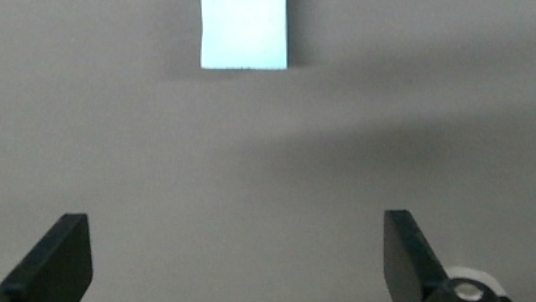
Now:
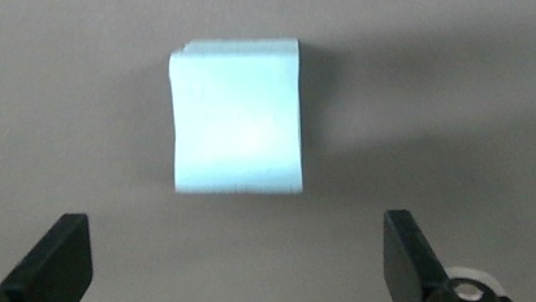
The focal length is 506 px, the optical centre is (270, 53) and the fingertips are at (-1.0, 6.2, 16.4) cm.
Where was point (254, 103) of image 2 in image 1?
[256, 10]
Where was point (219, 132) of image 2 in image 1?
[231, 29]
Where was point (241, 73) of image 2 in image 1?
out of view
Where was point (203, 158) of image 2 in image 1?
[220, 48]
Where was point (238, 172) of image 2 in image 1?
[243, 57]
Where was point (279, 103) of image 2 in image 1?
[272, 9]
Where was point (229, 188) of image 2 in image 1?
[237, 67]
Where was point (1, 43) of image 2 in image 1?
out of view
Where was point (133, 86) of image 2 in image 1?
[167, 7]
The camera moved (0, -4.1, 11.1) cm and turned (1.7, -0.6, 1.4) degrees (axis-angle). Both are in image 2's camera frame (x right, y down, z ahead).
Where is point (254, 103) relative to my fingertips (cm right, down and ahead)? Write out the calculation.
Match in image 1: (256, 10)
Lens distortion: small
With the camera's turn undone = (256, 10) rotated by (-1.7, 0.6, -1.4) degrees = (260, 25)
Shift in y = 25 - 103 = -78 px
Pixels from centre = 25 - 53 = -28 px
Depth = (focal length * move down - pixels from centre * move ahead) / shift = (506 * (-4.1) - (-28) * 11.1) / (-78) = (-2074.6 - (-310.8)) / (-78) = -1763.8 / (-78) = 22.6 cm
Right of the camera = (x - centre x) * depth / focal length = (254 - 270) * 22.6 / 506 = -0.7 cm
Down from the camera = (y - centre y) * depth / focal length = (103 - 53) * 22.6 / 506 = 2.2 cm
Offset = (right, down, depth) - fingertips = (-0.7, 2.2, 22.6) - (-1.0, 6.2, 16.4) = (0.3, -4.0, 6.2) cm
Between the fingers? no
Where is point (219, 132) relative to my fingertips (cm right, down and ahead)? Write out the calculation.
Match in image 1: (231, 29)
Lens distortion: small
With the camera's turn undone = (231, 29) rotated by (-1.7, 0.6, -1.4) degrees = (236, 45)
Shift in y = 45 - 132 = -87 px
Pixels from centre = 45 - 53 = -8 px
Depth = (focal length * move down - pixels from centre * move ahead) / shift = (506 * (-4.1) - (-8) * 11.1) / (-87) = (-2074.6 - (-88.8)) / (-87) = -1985.8 / (-87) = 22.8 cm
Right of the camera = (x - centre x) * depth / focal length = (219 - 270) * 22.8 / 506 = -2.3 cm
Down from the camera = (y - centre y) * depth / focal length = (132 - 53) * 22.8 / 506 = 3.6 cm
Offset = (right, down, depth) - fingertips = (-2.3, 3.6, 22.8) - (-1.0, 6.2, 16.4) = (-1.3, -2.6, 6.4) cm
Between the fingers? no
